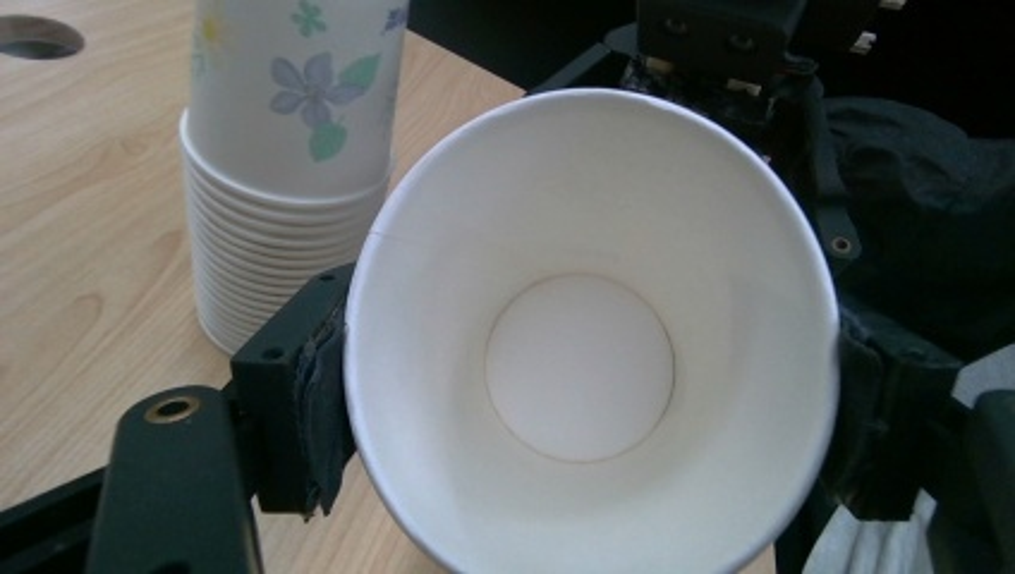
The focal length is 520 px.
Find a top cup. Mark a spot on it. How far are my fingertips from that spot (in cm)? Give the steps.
Where the fingertips would meet: at (553, 296), depth ≈ 11.2 cm
Top cup: at (298, 58), depth ≈ 13.9 cm
Forward = object depth − fingertip depth = 13.9 − 11.2 = 2.7 cm
Right of the fingertips ≈ -6.6 cm
Down from the fingertips ≈ -6.4 cm
Straight-line distance = √(forward² + right² + down²) = √(2.7² + (-6.6)² + (-6.4)²) = 9.6 cm
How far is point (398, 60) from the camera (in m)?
0.164
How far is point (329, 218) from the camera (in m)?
0.178
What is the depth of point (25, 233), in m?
0.234
